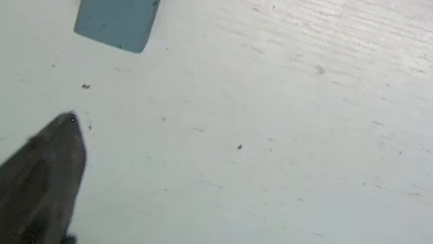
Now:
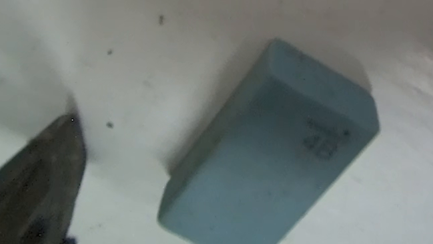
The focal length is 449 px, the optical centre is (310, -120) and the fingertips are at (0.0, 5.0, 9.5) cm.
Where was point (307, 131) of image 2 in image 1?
out of view
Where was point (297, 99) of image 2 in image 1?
out of view
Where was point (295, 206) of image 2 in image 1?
out of view
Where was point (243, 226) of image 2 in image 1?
[122, 19]
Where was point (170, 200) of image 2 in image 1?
[79, 17]
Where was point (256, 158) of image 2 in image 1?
out of view
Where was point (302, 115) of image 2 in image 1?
out of view
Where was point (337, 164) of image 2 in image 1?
out of view
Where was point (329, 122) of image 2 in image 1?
out of view
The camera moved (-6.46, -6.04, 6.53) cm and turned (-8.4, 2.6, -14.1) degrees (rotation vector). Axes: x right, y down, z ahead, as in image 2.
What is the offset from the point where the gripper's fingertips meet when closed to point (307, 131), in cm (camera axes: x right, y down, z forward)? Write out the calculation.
Same point in image 1: out of view, so can't triangulate
Depth ≈ 8.2 cm
Right of the camera ≈ 0.0 cm
Down from the camera ≈ 4.3 cm
From the fingertips = (right, down, depth) - fingertips = (0.0, 4.3, 8.2) - (0.0, 5.0, 9.5) = (0.0, -0.7, -1.3) cm
Would the fingertips close on that exact spot? maybe
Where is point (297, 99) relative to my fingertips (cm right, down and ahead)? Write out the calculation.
Same point in image 1: out of view, so can't triangulate
Depth ≈ 8.0 cm
Right of the camera ≈ -0.2 cm
Down from the camera ≈ 3.6 cm
From the fingertips = (right, down, depth) - fingertips = (-0.2, 3.6, 8.0) - (0.0, 5.0, 9.5) = (-0.2, -1.4, -1.5) cm
Would the fingertips close on that exact spot? no
